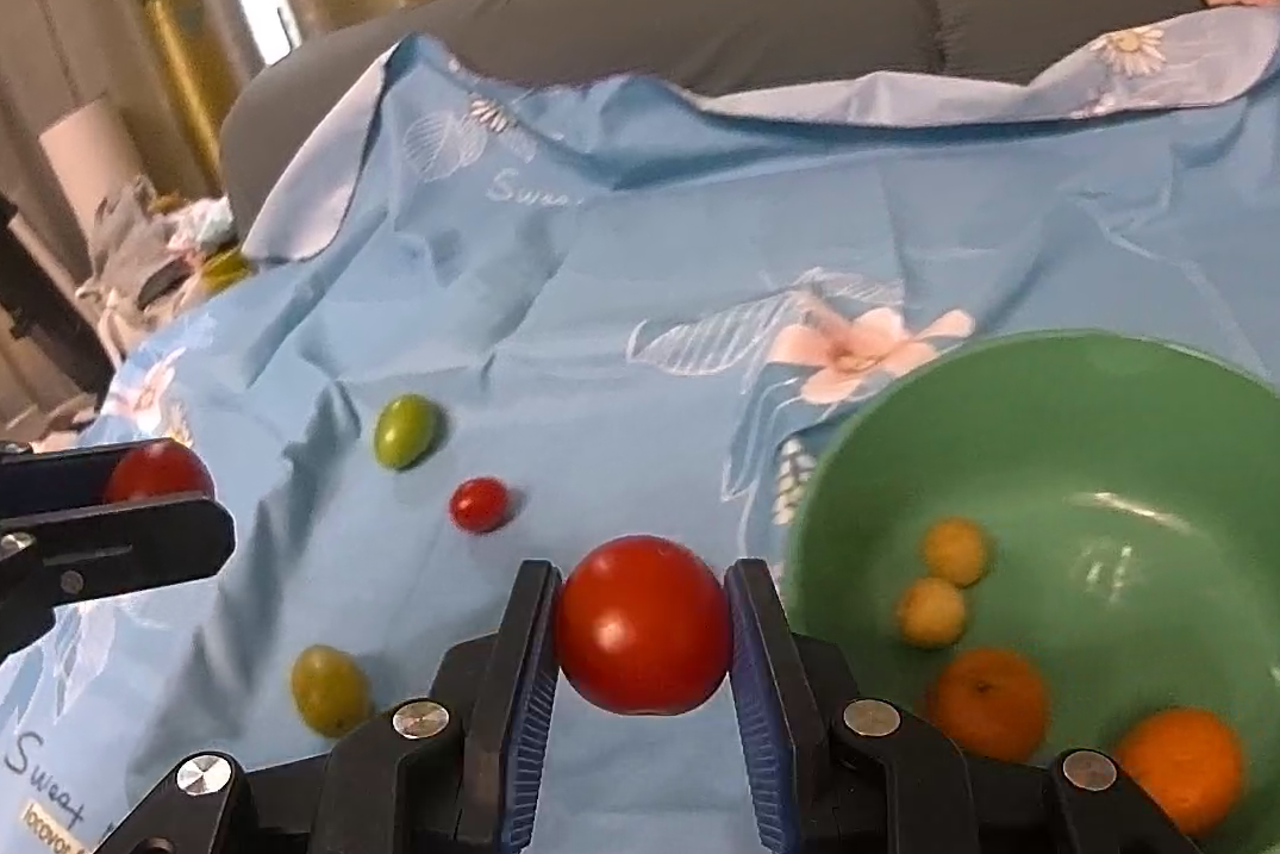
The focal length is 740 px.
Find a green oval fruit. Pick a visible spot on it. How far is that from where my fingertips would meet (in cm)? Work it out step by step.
Where the fingertips would meet: at (648, 595), depth ≈ 12.9 cm
Green oval fruit: at (407, 431), depth ≈ 39.3 cm
Ahead = object depth - fingertip depth = 39.3 - 12.9 = 26.4 cm
Right of the fingertips ≈ -13.1 cm
Down from the fingertips ≈ -1.5 cm
Total distance = √(ahead² + right² + down²) = √(26.4² + (-13.1)² + (-1.5)²) = 29.5 cm
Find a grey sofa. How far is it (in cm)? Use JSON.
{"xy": [647, 14], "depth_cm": 59.1}
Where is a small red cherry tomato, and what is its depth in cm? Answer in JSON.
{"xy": [480, 504], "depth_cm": 34.0}
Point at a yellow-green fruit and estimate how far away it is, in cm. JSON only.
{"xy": [328, 685], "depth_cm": 26.0}
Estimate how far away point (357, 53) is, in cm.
65.8
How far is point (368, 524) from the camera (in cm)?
37.1
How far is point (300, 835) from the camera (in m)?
0.06
